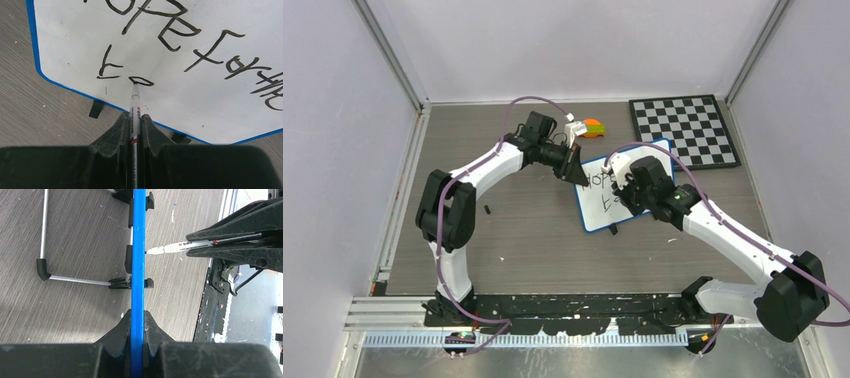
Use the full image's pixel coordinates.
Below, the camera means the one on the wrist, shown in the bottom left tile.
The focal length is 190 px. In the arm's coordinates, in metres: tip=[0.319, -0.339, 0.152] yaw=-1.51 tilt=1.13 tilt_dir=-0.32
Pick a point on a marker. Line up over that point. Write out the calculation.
Marker: pixel (178, 247)
Where the gripper would land: (77, 314)
Offset right in the picture: about 0.067 m
Offset up in the picture: about 0.073 m
Picture right, in the arm's axes = (cos(yaw), sin(yaw)) = (cos(-1.51), sin(-1.51)) = (0.061, -0.998)
Picture up, in the arm's axes = (-sin(yaw), cos(yaw)) = (0.998, 0.061)
Move = offset right * picture right + offset up * picture up = 0.067 * (0.061, -0.998) + 0.073 * (0.998, 0.061) = (0.077, -0.062) m
Goal = tip + move = (0.319, -0.339) + (0.077, -0.062) = (0.396, -0.401) m
Length of the move = sqrt(0.077^2 + (-0.062)^2) = 0.099 m
Already lined up (within 0.02 m)? 0.099 >= 0.02, so no
